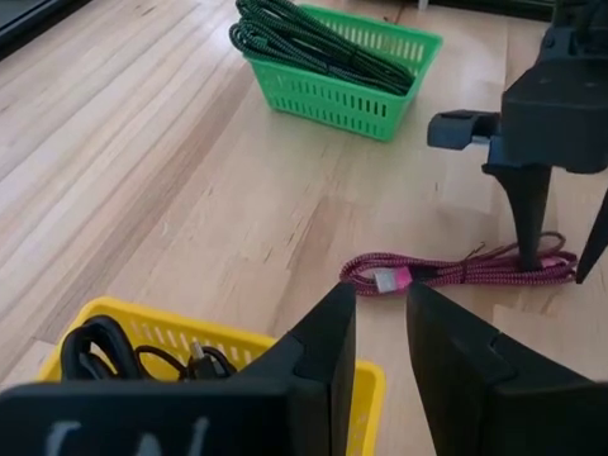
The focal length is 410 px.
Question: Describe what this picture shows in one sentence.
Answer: Black gripper fingers are seen over a light tabletop with a bundled pinkish-red cord, a green basket holding dark cords, and a yellow basket holding black cables.

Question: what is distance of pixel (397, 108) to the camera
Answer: Looks like 0.328 m.

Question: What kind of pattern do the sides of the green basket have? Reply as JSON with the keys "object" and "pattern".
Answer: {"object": "green basket", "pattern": "rows of small holes"}

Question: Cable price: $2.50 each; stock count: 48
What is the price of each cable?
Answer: Each cable costs $2.50.

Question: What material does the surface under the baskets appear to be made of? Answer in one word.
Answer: Wood

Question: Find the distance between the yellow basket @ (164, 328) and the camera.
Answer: I'd say 0.211 m.

